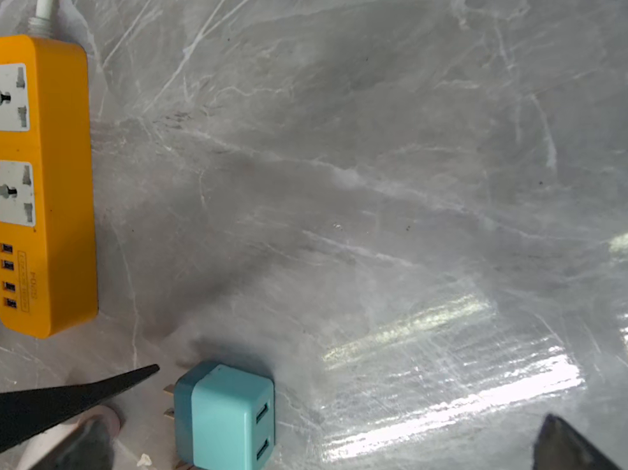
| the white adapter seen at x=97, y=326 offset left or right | not in view |
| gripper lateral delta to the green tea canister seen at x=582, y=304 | can't see any green tea canister |
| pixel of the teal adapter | x=228, y=421 |
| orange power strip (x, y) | x=41, y=193 |
